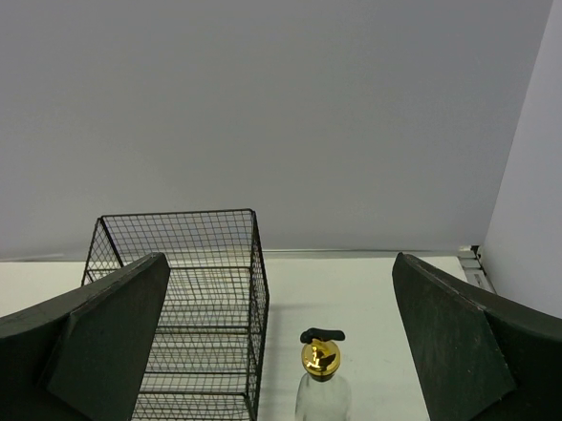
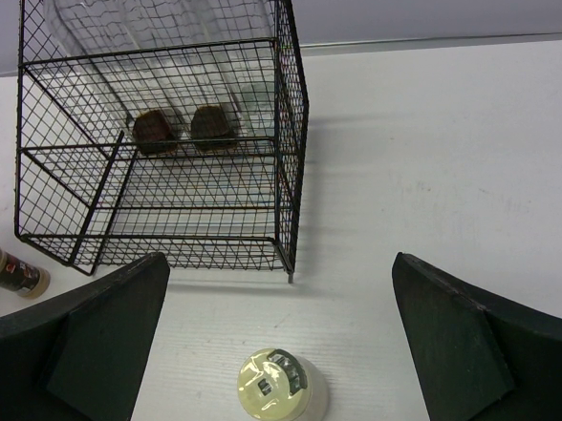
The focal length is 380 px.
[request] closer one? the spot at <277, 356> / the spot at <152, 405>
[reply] It looks like the spot at <277, 356> is nearer.
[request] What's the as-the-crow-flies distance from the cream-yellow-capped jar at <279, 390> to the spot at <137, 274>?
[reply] Roughly 170 mm in a straight line.
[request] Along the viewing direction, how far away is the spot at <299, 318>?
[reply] Around 378 mm.
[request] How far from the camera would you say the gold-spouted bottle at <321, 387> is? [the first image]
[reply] Roughly 348 mm.
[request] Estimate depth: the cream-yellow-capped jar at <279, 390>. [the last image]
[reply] It's roughly 250 mm from the lens.
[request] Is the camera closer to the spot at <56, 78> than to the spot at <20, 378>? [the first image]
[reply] No
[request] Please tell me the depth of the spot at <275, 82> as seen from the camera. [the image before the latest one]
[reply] Roughly 624 mm.
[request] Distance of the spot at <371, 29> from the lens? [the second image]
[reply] The depth is 560 mm.
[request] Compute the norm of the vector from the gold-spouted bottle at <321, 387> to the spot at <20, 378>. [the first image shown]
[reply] My estimate is 323 mm.
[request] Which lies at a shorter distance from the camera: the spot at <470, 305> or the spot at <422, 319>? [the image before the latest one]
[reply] Closer: the spot at <470, 305>
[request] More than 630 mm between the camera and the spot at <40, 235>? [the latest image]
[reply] No
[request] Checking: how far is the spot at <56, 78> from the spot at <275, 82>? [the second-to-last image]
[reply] It's about 383 mm.
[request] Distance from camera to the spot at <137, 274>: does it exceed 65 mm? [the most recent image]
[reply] Yes
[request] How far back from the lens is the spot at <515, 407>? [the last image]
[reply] It's 71 mm away.
